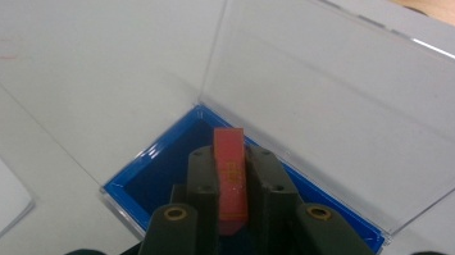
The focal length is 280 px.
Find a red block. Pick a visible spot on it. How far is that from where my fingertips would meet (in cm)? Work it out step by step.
Where the fingertips would meet: at (226, 169), depth ≈ 11.2 cm
Red block: at (228, 168), depth ≈ 9.7 cm
Forward = object depth - fingertip depth = 9.7 - 11.2 = -1.5 cm
Right of the fingertips ≈ 0.0 cm
Down from the fingertips ≈ -0.1 cm
Straight-line distance = √(forward² + right² + down²) = √((-1.5)² + 0.0² + (-0.1)²) = 1.5 cm
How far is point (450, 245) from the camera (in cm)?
15.4
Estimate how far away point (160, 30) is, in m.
0.253
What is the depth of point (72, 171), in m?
0.185
